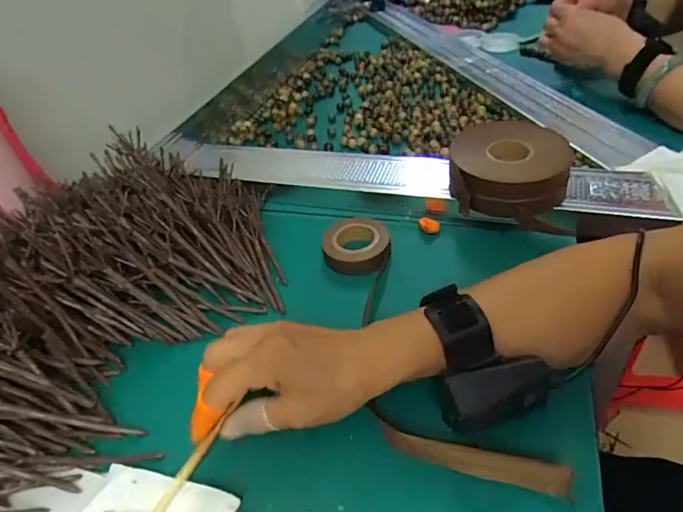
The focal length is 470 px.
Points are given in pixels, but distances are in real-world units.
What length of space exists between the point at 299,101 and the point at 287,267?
363mm

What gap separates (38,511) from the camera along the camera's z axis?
0.314 metres

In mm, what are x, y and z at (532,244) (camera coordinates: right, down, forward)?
(170, -10, 418)

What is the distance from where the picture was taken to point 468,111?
0.629m

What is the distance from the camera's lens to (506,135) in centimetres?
46.1

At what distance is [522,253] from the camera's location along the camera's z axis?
41.9 centimetres

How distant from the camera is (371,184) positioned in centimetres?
49.7

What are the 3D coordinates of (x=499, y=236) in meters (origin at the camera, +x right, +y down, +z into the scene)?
(0.151, -0.018, 0.448)

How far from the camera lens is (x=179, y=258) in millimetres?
439

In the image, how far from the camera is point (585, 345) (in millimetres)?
310

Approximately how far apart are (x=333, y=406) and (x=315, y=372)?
2.4cm

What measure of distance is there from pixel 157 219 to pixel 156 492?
233mm

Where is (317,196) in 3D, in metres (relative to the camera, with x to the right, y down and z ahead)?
(-0.025, -0.065, 0.517)

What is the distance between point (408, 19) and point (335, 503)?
89.7cm

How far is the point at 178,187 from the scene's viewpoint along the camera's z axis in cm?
46.5

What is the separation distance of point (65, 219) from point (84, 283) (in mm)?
77

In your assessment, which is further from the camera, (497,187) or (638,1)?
(638,1)

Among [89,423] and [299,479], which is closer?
[299,479]

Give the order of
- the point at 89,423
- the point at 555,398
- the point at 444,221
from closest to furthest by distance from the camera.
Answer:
the point at 555,398 → the point at 89,423 → the point at 444,221

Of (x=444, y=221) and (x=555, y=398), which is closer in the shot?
(x=555, y=398)

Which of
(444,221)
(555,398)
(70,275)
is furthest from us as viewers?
(444,221)

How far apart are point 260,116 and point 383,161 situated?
267 mm

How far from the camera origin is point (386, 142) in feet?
1.963
